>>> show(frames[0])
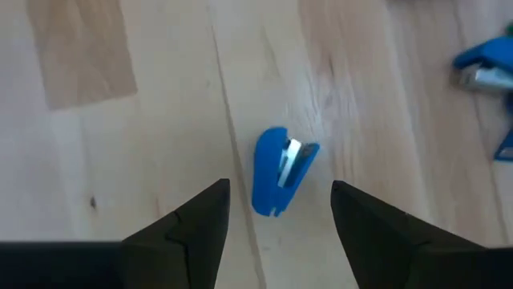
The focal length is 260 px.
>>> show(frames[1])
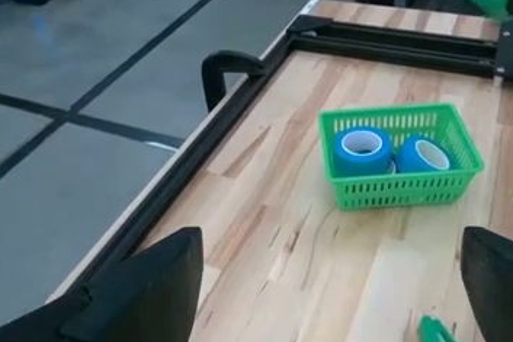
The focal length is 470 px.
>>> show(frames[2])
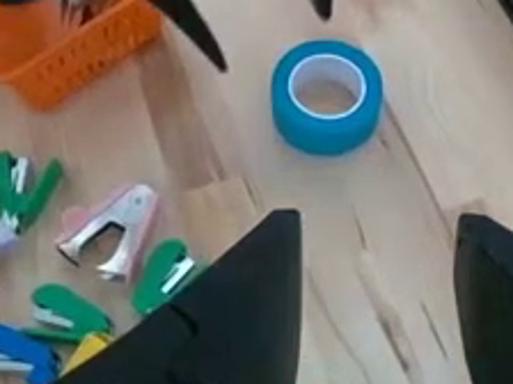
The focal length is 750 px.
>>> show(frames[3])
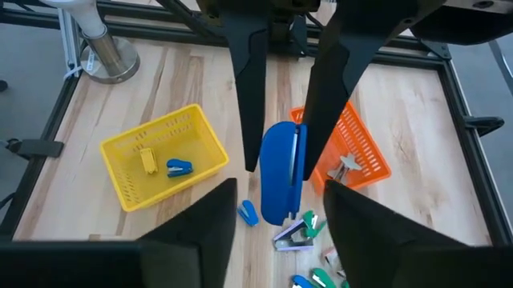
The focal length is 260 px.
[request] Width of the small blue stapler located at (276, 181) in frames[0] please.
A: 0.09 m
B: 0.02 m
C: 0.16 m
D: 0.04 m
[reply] B
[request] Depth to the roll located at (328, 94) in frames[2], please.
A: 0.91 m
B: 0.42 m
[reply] B
